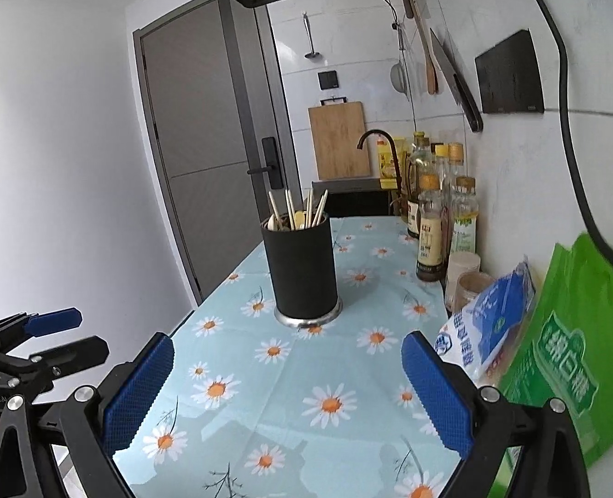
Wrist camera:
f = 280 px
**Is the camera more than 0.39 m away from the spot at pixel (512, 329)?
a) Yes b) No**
b

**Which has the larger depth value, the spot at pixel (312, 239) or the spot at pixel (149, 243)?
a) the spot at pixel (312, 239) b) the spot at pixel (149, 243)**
b

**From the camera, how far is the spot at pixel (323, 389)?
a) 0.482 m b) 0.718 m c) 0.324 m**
c

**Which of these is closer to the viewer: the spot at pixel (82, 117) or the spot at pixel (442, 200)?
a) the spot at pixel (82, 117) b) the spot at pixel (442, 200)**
b

